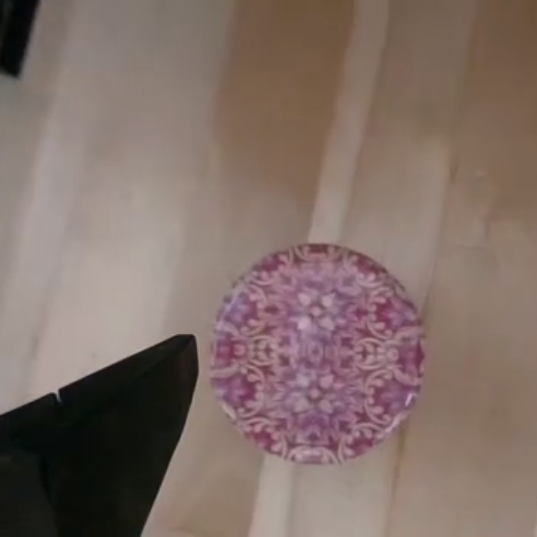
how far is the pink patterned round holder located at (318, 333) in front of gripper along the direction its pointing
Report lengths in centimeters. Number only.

2.5

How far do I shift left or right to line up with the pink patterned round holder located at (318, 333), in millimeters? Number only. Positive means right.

-12

